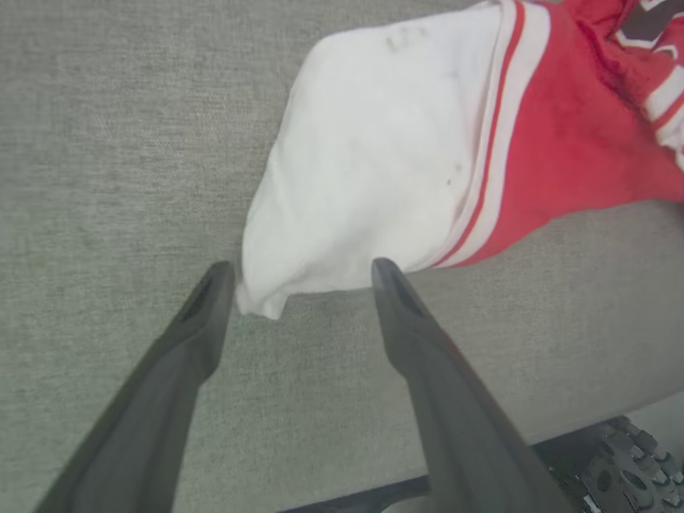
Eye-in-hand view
Between the surface at (183, 70) and the surface at (638, 167), the one closer to the camera is the surface at (183, 70).
Relative to the camera, the surface at (162, 347) sits at a depth of seventy-one millimetres.
The estimated distance from the surface at (183, 70) to the surface at (549, 160) is one hundred forty-three millimetres.
From the lens, the surface at (549, 160) is about one hundred thirty-seven millimetres away.
The camera sees the surface at (149, 209) at a depth of one hundred nineteen millimetres.
